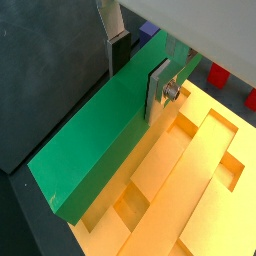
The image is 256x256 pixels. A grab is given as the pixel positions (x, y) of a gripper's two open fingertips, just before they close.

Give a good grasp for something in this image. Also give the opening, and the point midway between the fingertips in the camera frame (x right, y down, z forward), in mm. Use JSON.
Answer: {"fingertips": [[141, 149], [175, 186]], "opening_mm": 57, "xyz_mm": [43, 37, 206]}

